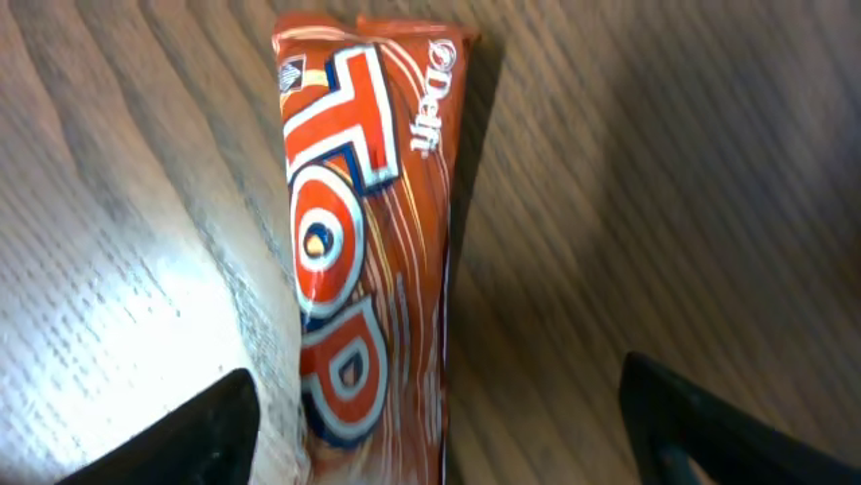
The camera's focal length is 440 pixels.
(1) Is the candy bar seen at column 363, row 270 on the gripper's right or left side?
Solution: left
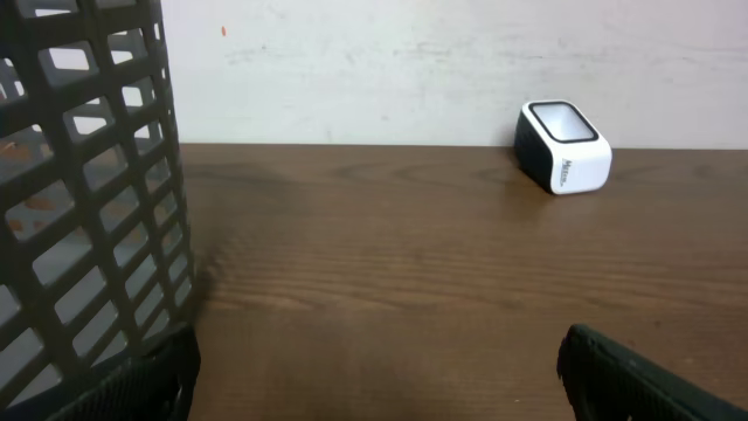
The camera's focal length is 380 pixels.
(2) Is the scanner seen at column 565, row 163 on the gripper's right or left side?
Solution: right
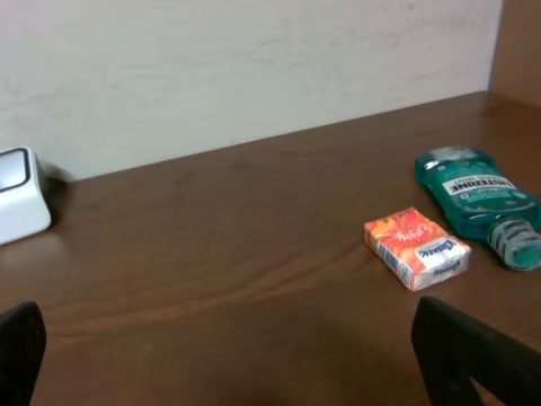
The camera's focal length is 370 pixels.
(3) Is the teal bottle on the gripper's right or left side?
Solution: right
